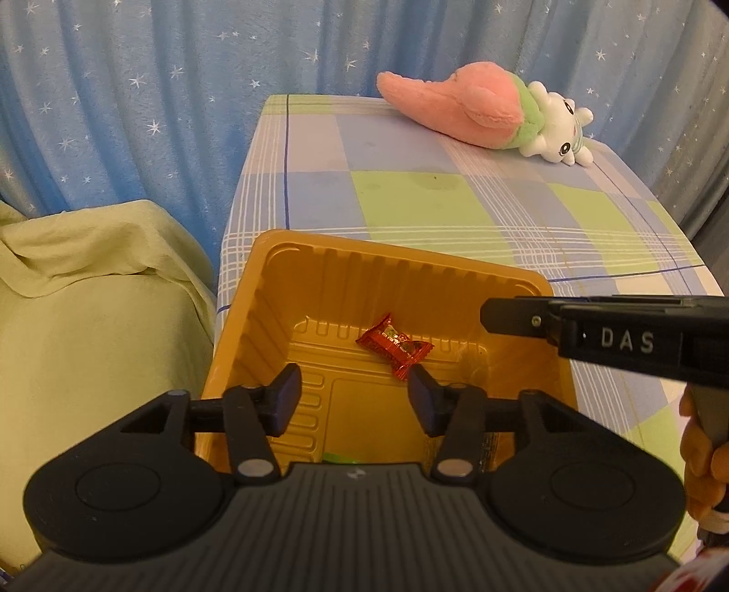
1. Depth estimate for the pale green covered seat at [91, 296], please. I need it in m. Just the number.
0.609
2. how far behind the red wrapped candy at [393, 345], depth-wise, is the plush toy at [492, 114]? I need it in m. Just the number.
0.147
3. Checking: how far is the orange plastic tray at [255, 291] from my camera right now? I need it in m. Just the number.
0.194
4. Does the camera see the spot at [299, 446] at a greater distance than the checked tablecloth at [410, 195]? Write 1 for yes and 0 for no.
0
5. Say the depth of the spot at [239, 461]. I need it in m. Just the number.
0.062
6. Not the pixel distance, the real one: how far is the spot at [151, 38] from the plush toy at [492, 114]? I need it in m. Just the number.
0.588
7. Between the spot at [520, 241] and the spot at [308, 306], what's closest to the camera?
spot at [308, 306]
